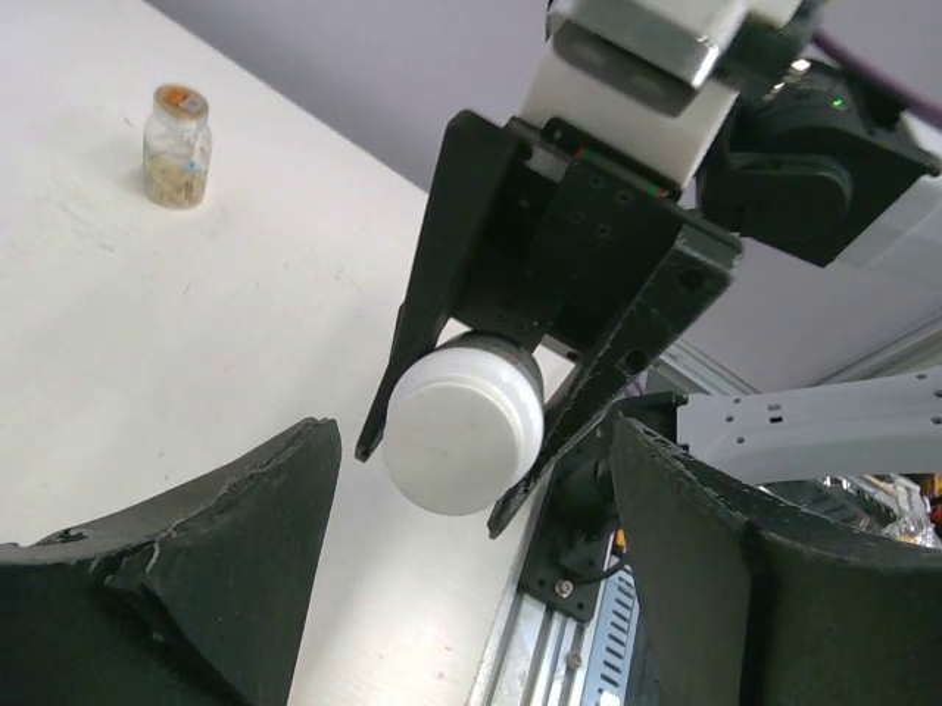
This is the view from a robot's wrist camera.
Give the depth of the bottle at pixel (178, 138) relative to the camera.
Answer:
About 45.0cm
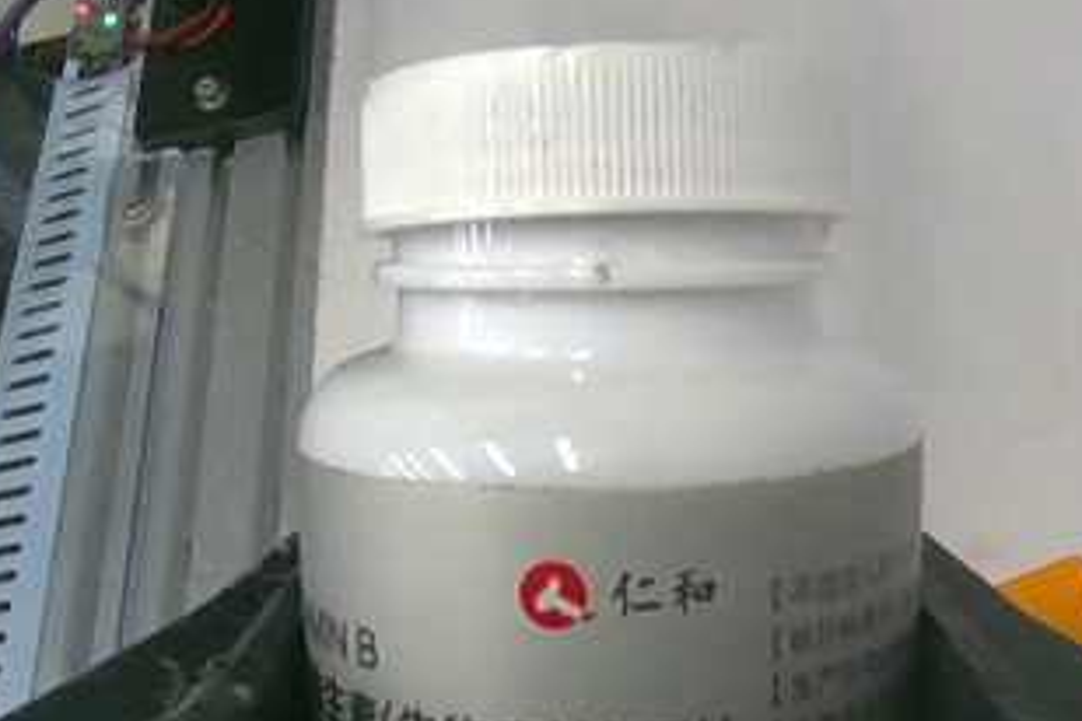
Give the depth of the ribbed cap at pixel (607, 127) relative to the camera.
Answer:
About 9.1cm
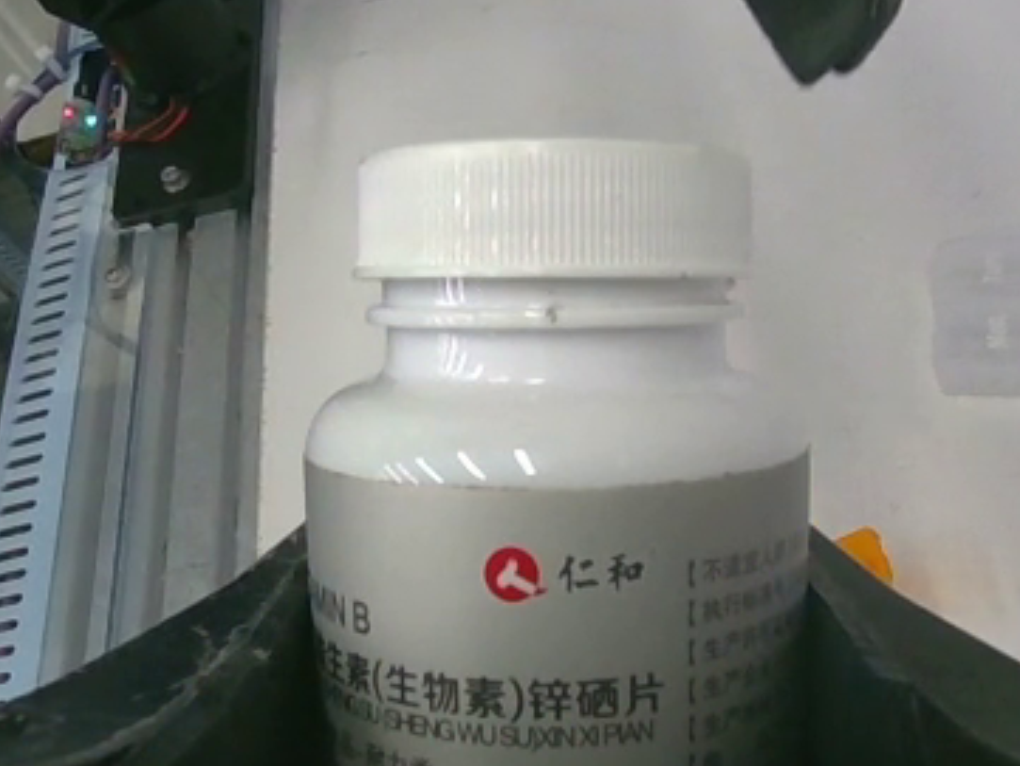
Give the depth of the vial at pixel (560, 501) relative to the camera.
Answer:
About 8.9cm
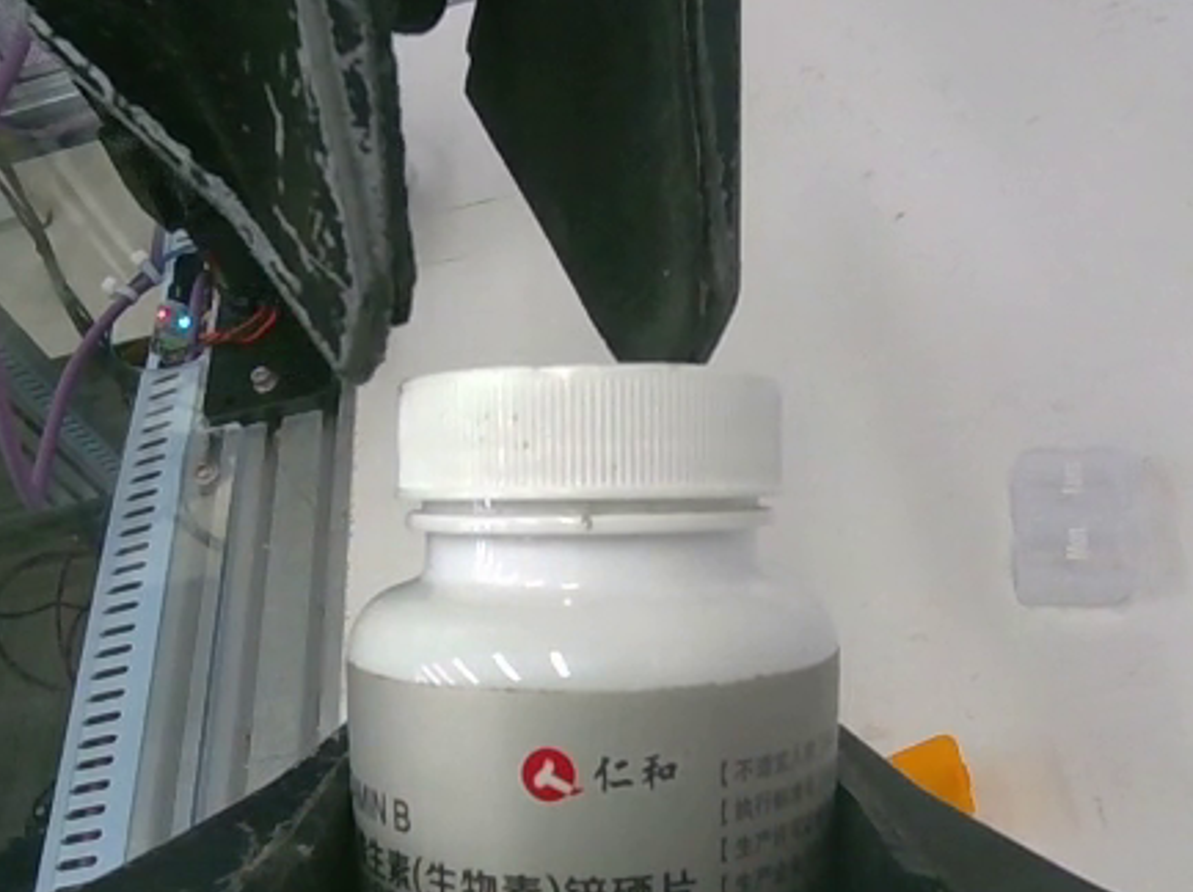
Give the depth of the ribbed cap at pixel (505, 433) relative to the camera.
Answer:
About 9.2cm
